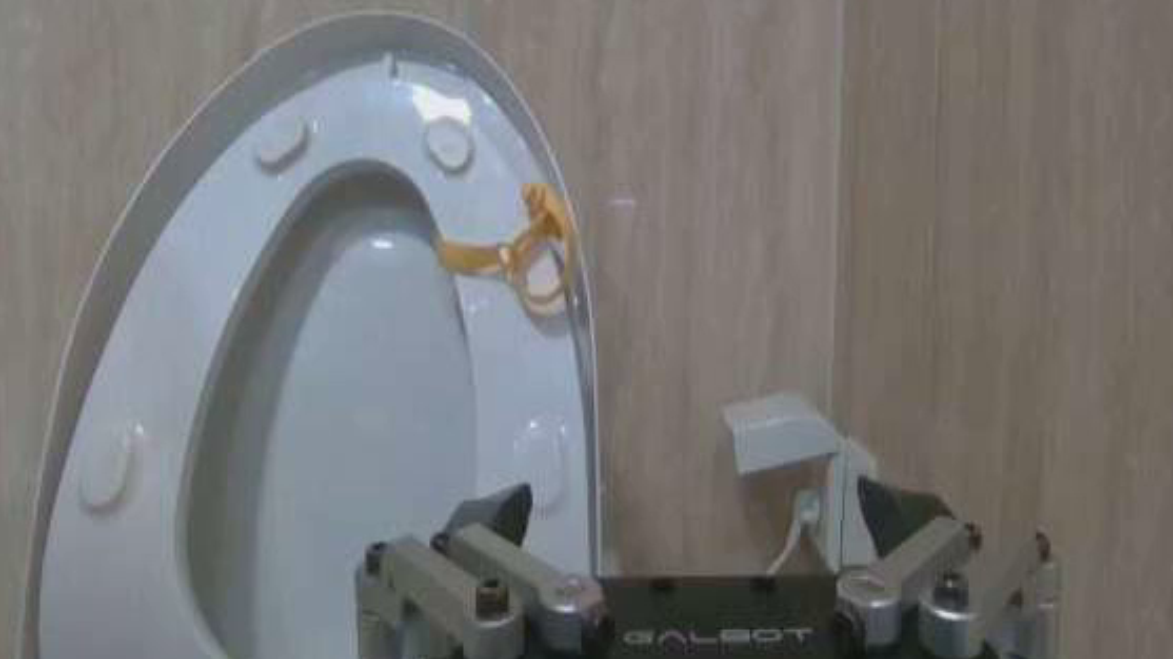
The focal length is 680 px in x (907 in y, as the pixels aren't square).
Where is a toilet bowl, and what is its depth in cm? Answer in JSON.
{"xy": [302, 390], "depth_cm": 54.5}
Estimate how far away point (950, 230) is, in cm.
56.2
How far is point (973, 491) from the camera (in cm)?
50.5
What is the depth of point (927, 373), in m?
0.593
